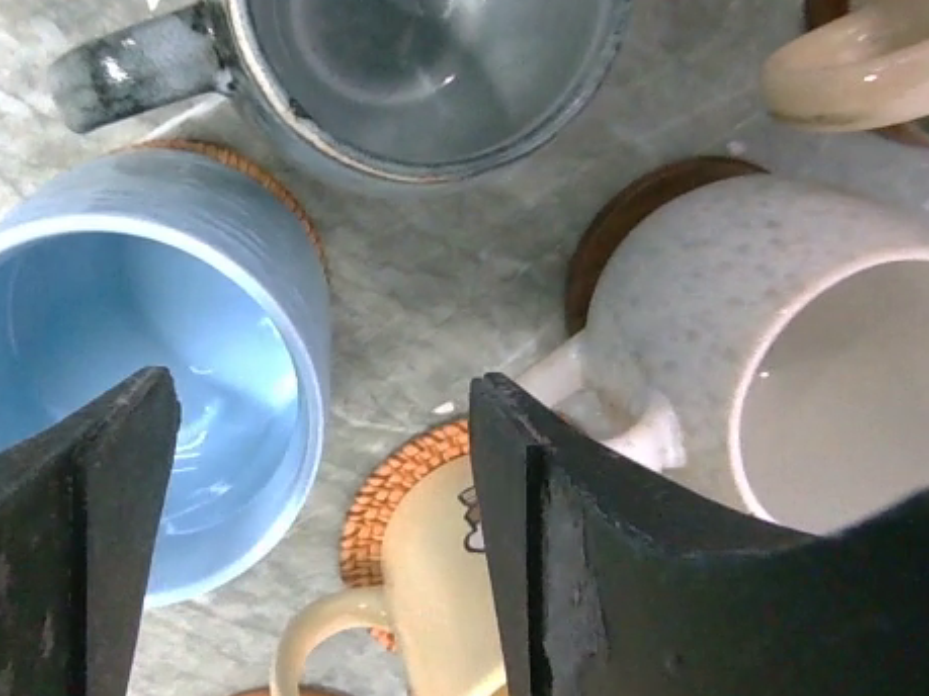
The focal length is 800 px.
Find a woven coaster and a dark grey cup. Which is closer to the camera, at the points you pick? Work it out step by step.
Woven coaster: pixel (444, 444), depth ≈ 27.3 cm
Dark grey cup: pixel (411, 11), depth ≈ 23.0 cm
Compare the depths: 23.0 < 27.3
Closer to the camera: dark grey cup
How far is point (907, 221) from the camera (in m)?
0.187
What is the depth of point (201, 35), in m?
0.162
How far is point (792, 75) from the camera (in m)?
0.194
